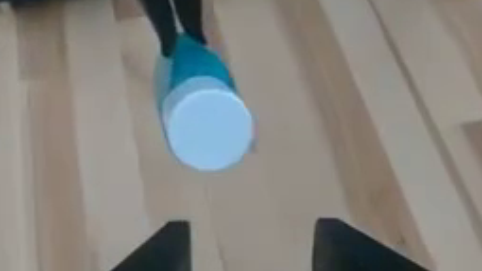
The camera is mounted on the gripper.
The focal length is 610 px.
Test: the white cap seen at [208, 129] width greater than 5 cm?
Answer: No.
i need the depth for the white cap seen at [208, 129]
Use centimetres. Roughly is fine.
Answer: 16 cm.
